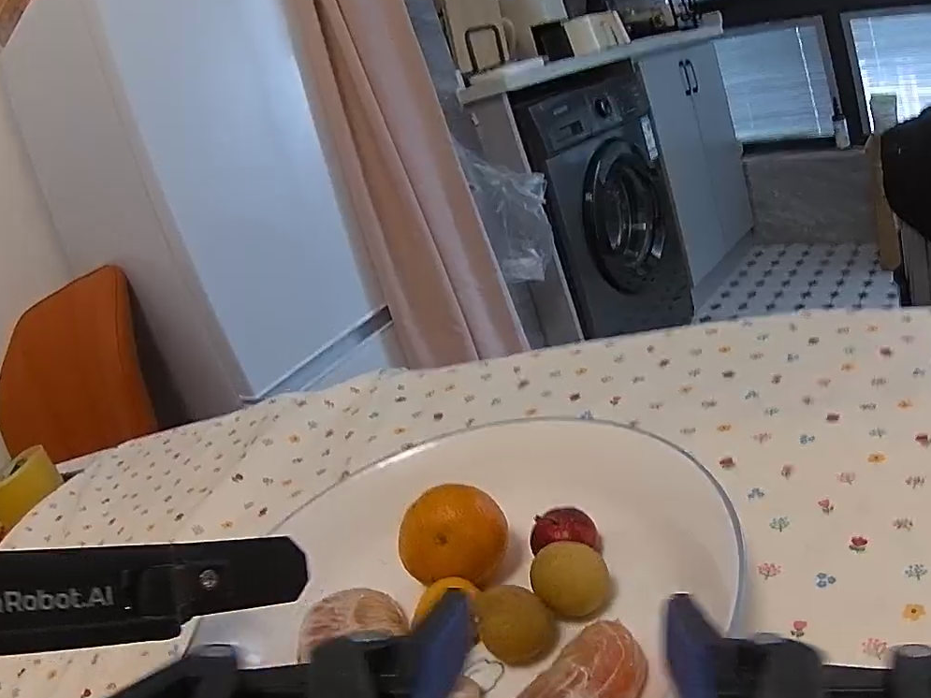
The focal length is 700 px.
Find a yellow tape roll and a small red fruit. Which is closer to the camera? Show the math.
Yellow tape roll: at (32, 477), depth ≈ 49.0 cm
Small red fruit: at (557, 524), depth ≈ 25.6 cm
Compare the depths: 25.6 < 49.0
Closer to the camera: small red fruit
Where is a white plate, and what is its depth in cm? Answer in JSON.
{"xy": [672, 532], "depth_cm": 23.6}
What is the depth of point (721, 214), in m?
2.342
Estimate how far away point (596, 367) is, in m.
0.421
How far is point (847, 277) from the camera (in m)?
2.179
